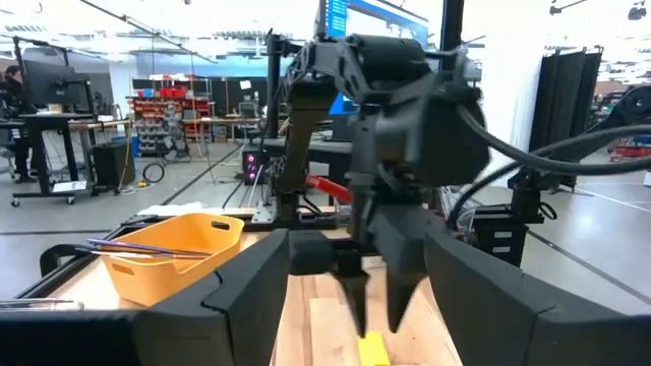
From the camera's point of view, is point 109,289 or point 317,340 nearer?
point 317,340

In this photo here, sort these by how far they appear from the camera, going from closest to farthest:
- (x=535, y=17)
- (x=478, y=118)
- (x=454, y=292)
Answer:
(x=454, y=292), (x=478, y=118), (x=535, y=17)

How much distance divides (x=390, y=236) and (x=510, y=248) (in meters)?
0.676

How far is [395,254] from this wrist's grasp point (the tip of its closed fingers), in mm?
145

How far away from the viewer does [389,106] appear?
254 mm

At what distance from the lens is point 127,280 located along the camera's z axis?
479mm

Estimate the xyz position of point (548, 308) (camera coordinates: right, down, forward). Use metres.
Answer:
(0.040, 0.022, 0.059)

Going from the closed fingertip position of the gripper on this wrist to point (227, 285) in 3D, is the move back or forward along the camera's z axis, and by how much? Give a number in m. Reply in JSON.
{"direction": "back", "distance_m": 0.041}

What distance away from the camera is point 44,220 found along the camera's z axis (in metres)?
2.809

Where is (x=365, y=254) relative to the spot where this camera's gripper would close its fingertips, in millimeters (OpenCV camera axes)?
(23, 43, 184)

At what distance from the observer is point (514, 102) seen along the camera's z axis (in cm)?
343.4

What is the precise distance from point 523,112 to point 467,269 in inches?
158.61

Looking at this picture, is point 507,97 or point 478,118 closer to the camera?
point 478,118

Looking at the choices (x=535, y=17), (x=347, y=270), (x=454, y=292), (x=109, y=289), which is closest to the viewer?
(x=454, y=292)

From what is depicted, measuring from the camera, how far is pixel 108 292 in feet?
1.666

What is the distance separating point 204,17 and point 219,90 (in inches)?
38.54

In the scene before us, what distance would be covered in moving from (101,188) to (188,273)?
3.688 m

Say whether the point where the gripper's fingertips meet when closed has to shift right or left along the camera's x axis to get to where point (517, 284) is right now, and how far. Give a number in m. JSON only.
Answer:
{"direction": "right", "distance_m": 0.029}

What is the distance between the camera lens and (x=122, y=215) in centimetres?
287.3

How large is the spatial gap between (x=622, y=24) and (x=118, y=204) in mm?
5818

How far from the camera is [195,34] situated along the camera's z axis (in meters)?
4.551

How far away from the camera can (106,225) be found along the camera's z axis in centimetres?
266.6

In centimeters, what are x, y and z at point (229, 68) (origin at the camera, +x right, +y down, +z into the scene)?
(-143.1, -168.6, 474.3)

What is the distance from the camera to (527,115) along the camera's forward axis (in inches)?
136.99

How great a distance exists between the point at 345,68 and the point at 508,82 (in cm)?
376.6

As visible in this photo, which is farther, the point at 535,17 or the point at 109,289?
the point at 535,17

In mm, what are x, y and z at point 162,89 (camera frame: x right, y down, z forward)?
(-2321, -1331, 4571)
